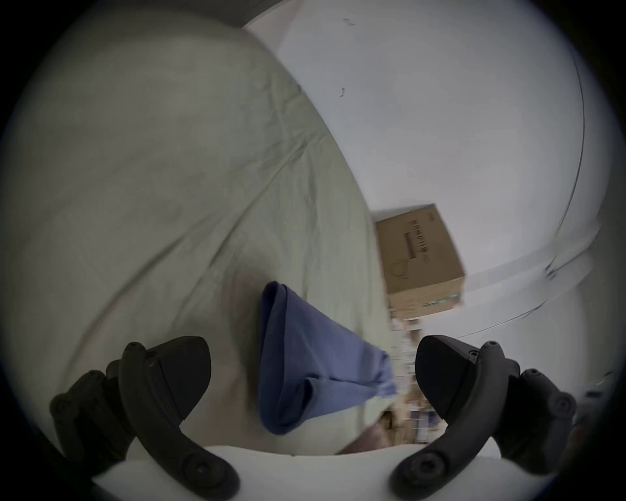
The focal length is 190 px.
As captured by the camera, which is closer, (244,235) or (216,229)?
(216,229)

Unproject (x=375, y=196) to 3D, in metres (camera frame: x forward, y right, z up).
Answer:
(1.157, 0.413, 0.363)

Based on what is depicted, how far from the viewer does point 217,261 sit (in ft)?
0.44

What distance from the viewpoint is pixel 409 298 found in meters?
0.98

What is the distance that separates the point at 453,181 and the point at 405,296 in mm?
833

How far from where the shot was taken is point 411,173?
978 millimetres

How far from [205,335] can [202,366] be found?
0.156ft

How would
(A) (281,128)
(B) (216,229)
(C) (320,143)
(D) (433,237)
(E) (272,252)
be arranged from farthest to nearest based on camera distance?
(D) (433,237) → (C) (320,143) → (A) (281,128) → (E) (272,252) → (B) (216,229)

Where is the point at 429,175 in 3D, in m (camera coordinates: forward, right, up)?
(0.962, 0.735, 0.479)

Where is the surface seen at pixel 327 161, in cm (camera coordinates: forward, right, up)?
(53.8, 4.6, 28.0)

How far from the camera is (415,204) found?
115.9 cm

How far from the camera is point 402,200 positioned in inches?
45.29

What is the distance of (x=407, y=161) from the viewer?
922 millimetres

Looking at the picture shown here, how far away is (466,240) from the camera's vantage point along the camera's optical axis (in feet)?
4.48

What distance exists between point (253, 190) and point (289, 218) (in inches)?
2.74

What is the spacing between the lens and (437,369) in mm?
58

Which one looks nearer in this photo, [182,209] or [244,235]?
[182,209]

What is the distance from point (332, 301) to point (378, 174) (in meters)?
0.97

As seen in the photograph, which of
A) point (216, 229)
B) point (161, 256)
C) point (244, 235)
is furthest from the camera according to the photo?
point (244, 235)

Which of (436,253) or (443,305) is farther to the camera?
(443,305)

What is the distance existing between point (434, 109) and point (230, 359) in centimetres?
119.7

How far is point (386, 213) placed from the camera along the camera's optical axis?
126.3cm

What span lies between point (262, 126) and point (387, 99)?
0.81 m
